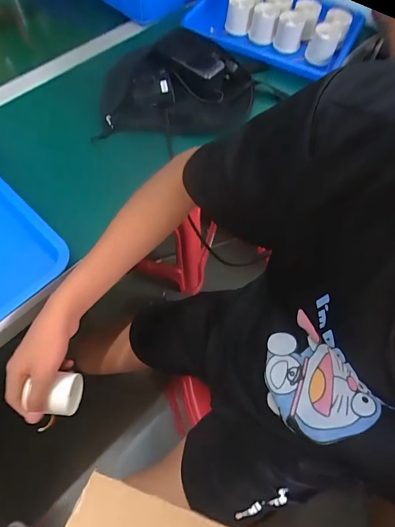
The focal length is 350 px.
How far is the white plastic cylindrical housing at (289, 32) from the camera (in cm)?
70.8
